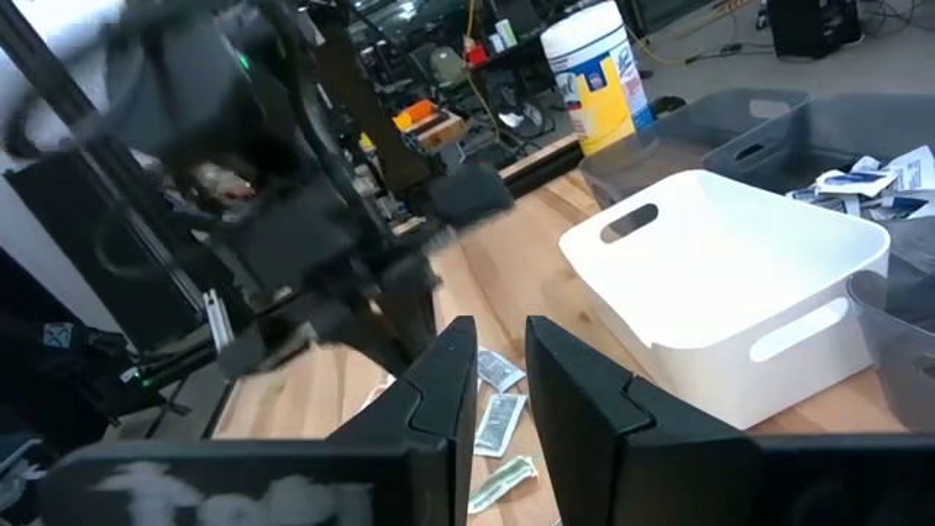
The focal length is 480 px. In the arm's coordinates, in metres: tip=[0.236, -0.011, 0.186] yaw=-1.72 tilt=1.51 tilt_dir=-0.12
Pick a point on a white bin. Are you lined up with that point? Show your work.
White bin: pixel (731, 278)
Spot straight below the gripper: below the picture
Gap right in the picture ≈ 0.131 m
Gap up in the picture ≈ 0.257 m
Picture right, in the arm's axes = (cos(yaw), sin(yaw)) = (cos(-1.72), sin(-1.72)) = (-0.149, -0.989)
Picture up, in the arm's axes = (-sin(yaw), cos(yaw)) = (0.989, -0.149)
Move = gap right * picture right + gap up * picture up = 0.131 * (-0.149, -0.989) + 0.257 * (0.989, -0.149) = (0.235, -0.168) m
New position = tip + move = (0.236, -0.011) + (0.235, -0.168) = (0.471, -0.179) m
Length of the move = sqrt(0.235^2 + (-0.168)^2) = 0.289 m
Lined up (within 0.02 m)? 0.289 >= 0.02, so no
